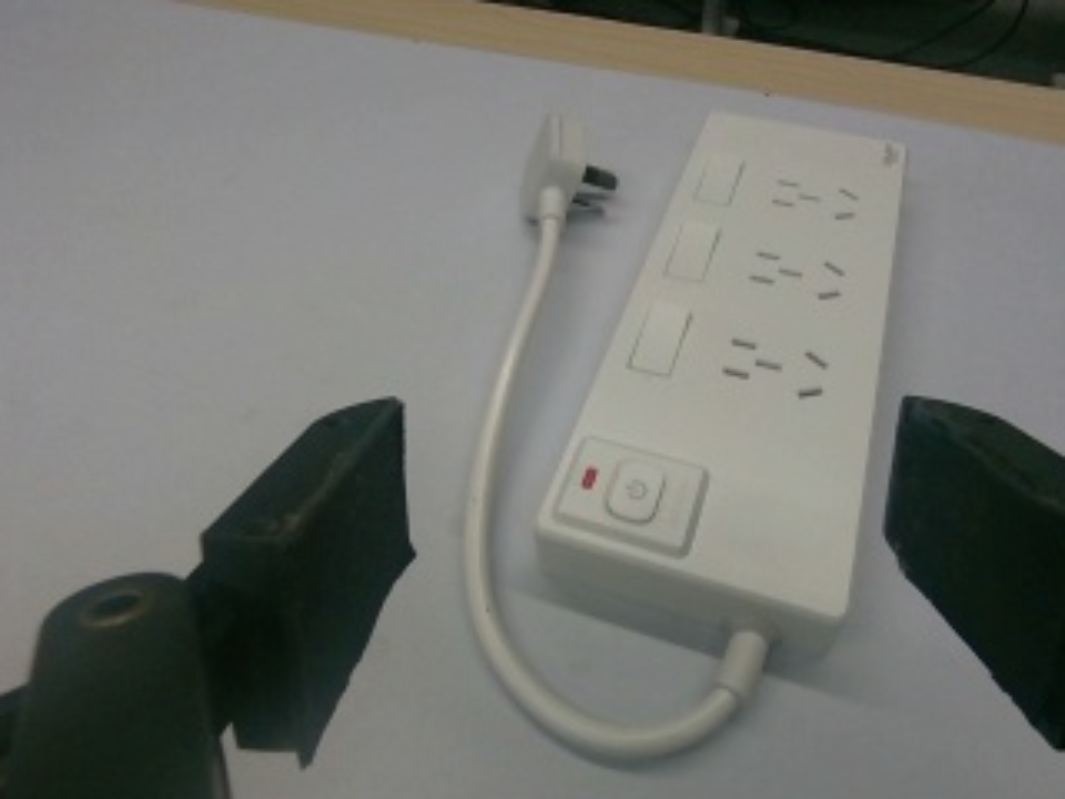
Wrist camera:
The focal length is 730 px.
Operator: Set the gripper width for the power strip: how wide is it? Tell me briefly.
Robot: A gripper closing on the power strip needs an opening of about 3 inches.
Operator: How far back from the lens is the power strip? Tell me briefly.
Robot: The z-distance from the camera to the power strip is 9 inches.
